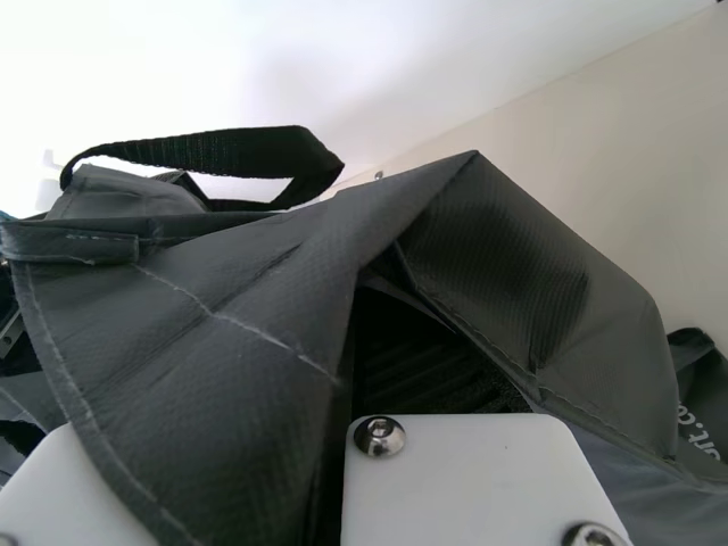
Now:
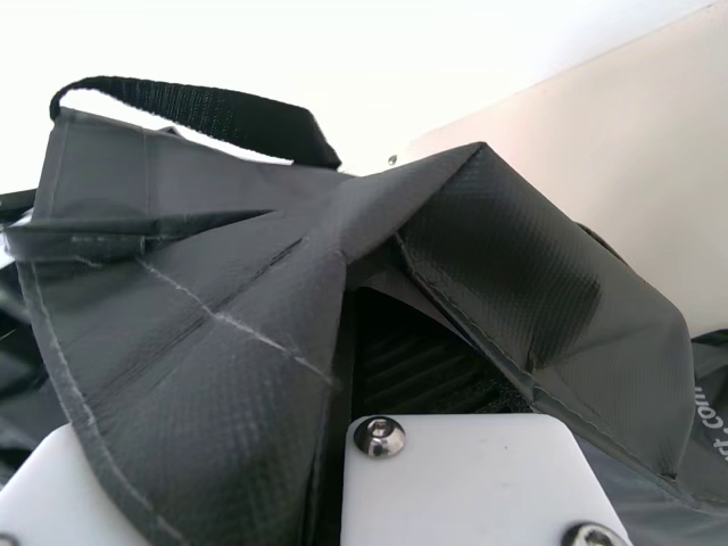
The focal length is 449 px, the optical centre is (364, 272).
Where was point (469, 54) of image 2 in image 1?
[444, 71]
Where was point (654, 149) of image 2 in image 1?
[626, 161]
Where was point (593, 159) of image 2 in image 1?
[568, 171]
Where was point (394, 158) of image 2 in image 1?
[380, 174]
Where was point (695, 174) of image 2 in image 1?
[665, 185]
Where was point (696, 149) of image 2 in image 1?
[665, 160]
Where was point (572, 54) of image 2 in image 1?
[544, 69]
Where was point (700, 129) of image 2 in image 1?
[667, 141]
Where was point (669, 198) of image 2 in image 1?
[642, 208]
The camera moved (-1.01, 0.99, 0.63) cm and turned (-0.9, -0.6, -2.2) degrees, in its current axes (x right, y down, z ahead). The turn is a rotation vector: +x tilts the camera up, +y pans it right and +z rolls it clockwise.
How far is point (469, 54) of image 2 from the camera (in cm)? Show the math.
Match in image 1: (444, 71)
Lens distortion: small
Without the rotation = (444, 71) rotated by (0.9, 0.6, 2.2) degrees = (457, 65)
Parallax in x = 457 - 469 = -12 px
Pixels from centre = 457 - 364 = 93 px
Depth = (focal length × move right - pixels from centre × move ahead) / parallax = (449 × (-1.01) - 93 × 0.63) / (-12) = (-453.49 - 58.59) / (-12) = -512.08 / (-12) = 42.7 cm
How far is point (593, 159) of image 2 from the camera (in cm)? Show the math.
Match in image 1: (568, 171)
Lens distortion: small
Without the rotation = (568, 171) rotated by (0.9, 0.6, 2.2) degrees = (578, 171)
Parallax in x = 578 - 593 = -15 px
Pixels from centre = 578 - 364 = 214 px
Depth = (focal length × move right - pixels from centre × move ahead) / parallax = (449 × (-1.01) - 214 × 0.63) / (-15) = (-453.49 - 134.82) / (-15) = -588.31 / (-15) = 39.2 cm
